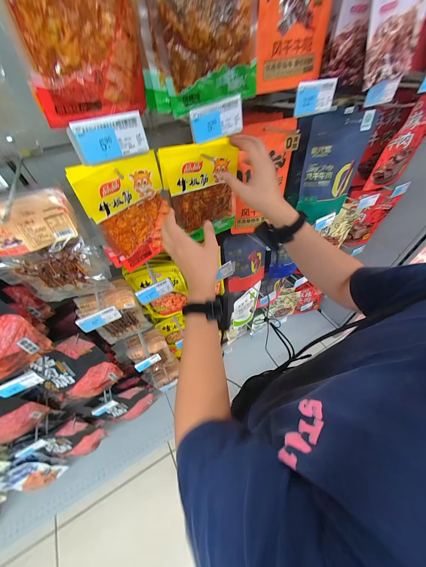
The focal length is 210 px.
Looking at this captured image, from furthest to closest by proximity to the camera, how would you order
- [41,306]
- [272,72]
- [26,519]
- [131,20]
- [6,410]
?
[26,519]
[6,410]
[41,306]
[272,72]
[131,20]

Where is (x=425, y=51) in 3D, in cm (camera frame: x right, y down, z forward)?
(54.7, -59.8, 53.1)

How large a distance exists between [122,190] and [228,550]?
0.467 metres

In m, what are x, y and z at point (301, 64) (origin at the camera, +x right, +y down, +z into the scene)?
(0.168, -0.416, 0.393)

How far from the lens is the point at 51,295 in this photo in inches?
17.38

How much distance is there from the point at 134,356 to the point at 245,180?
0.733 meters

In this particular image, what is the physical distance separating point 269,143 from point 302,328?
1.219 m

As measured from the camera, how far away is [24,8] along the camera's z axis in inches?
7.95

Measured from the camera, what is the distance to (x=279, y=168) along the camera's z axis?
56.0 centimetres

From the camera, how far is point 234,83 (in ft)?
1.097

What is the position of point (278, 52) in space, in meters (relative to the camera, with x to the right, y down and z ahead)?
(0.116, -0.413, 0.369)

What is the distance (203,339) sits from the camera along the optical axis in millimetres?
310

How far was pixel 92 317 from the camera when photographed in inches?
17.37

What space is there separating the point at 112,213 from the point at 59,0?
0.241 meters

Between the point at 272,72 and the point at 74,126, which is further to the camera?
the point at 272,72

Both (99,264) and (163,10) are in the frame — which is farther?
(99,264)

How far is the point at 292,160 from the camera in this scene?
0.579 metres

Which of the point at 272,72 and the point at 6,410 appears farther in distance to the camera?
the point at 6,410

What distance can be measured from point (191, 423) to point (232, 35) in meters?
0.532

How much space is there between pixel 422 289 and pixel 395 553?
0.282 metres

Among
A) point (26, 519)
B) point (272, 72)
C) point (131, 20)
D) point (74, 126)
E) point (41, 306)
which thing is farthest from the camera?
point (26, 519)

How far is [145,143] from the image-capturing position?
0.272m

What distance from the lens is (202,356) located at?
0.299m
